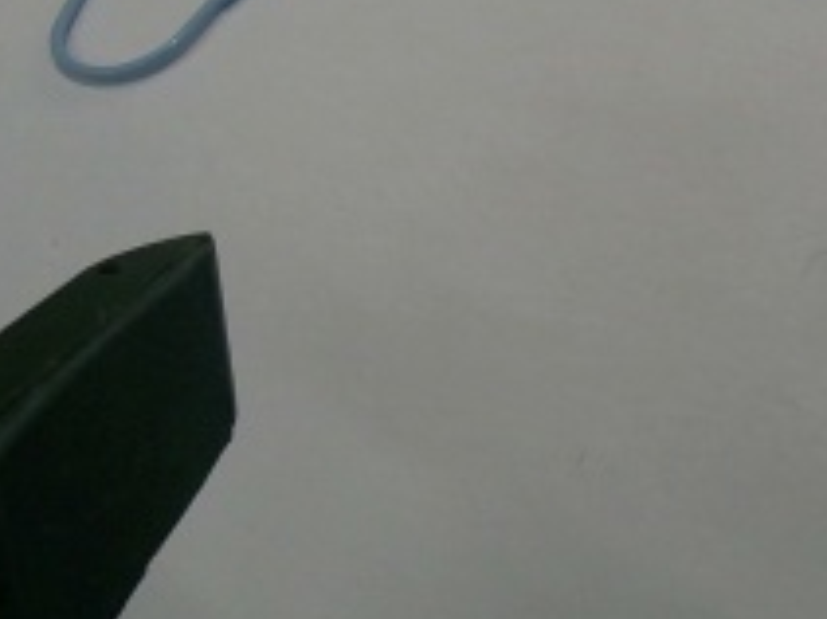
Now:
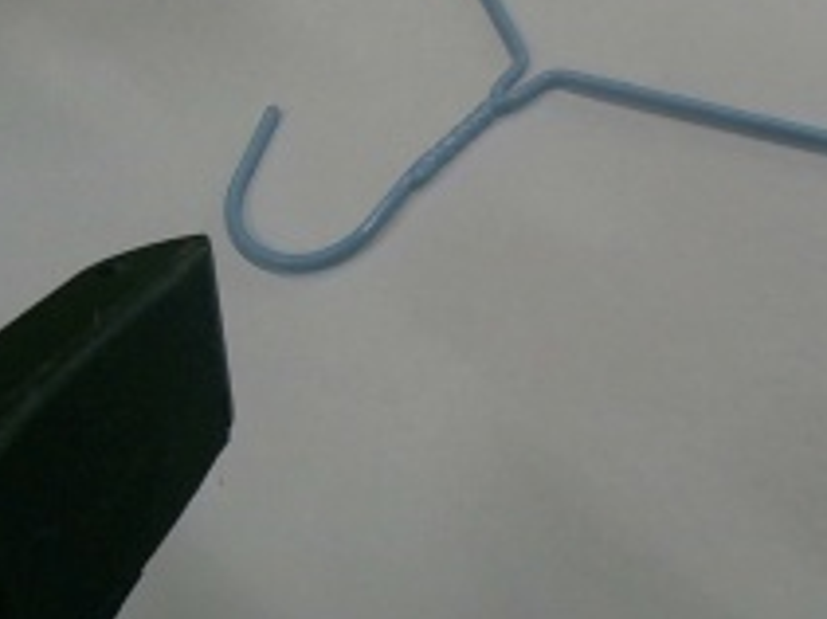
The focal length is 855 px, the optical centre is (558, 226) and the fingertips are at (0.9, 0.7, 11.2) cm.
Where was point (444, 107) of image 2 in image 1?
out of view
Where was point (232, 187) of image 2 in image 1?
[56, 28]
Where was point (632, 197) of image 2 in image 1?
out of view
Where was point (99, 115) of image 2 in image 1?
out of view
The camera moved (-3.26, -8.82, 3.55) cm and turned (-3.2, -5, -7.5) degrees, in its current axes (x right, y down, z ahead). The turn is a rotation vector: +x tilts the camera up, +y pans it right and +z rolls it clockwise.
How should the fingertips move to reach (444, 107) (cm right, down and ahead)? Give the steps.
Same point in image 1: out of view, so can't triangulate
Estimated depth ~ 26.0 cm
Right of the camera = (x - centre x) * depth / focal length = (444 - 558) * 26.0 / 855 = -3.5 cm
Down from the camera = (y - centre y) * depth / focal length = (107 - 226) * 26.0 / 855 = -3.6 cm
From the fingertips = (right, down, depth) - fingertips = (-3.5, -3.6, 26.0) - (0.9, 0.7, 11.2) = (-4.4, -4.3, 14.8) cm
Between the fingers? no
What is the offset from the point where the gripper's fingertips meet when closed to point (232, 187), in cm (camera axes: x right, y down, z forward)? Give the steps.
Same point in image 1: (56, 28)
Lens distortion: small
With the camera's turn undone = (56, 28) rotated by (3.2, 5, 7.5) degrees = (176, -71)
Parallax in y = -71 - 187 = -258 px
Pixels from centre = -71 - 226 = -297 px
Depth = (focal length * move down - pixels from centre * move ahead) / parallax = (855 * (-8.82) - (-297) * 3.55) / (-258) = (-7541.1 - (-1054.35)) / (-258) = -6486.75 / (-258) = 25.1 cm
Right of the camera = (x - centre x) * depth / focal length = (232 - 558) * 25.1 / 855 = -9.6 cm
Down from the camera = (y - centre y) * depth / focal length = (187 - 226) * 25.1 / 855 = -1.1 cm
From the fingertips = (right, down, depth) - fingertips = (-9.6, -1.1, 25.1) - (0.9, 0.7, 11.2) = (-10.5, -1.8, 13.9) cm
Between the fingers? no
